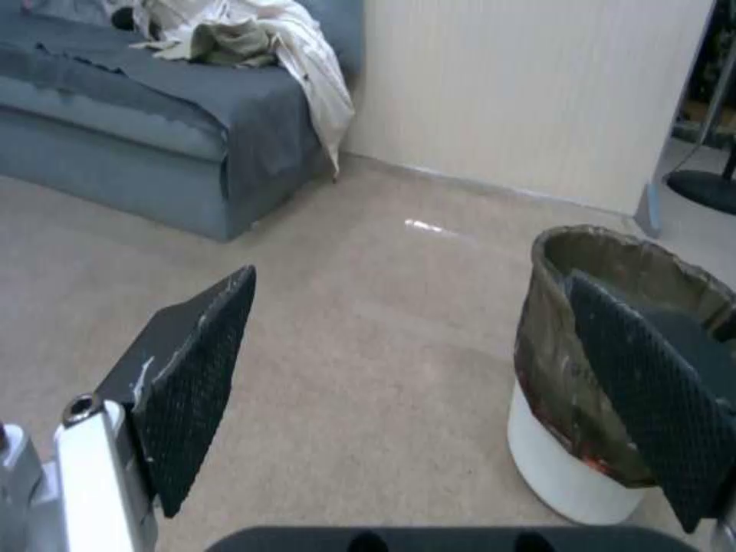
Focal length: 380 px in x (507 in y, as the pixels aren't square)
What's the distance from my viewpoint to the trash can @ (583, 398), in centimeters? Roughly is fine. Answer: ~45 cm
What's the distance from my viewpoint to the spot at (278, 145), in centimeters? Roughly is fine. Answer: ~104 cm
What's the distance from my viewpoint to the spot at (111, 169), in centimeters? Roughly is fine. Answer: ~100 cm
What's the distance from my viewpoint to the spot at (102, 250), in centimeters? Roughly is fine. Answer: ~88 cm
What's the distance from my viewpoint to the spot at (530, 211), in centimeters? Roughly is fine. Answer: ~137 cm
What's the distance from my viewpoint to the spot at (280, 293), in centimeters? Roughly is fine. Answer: ~84 cm
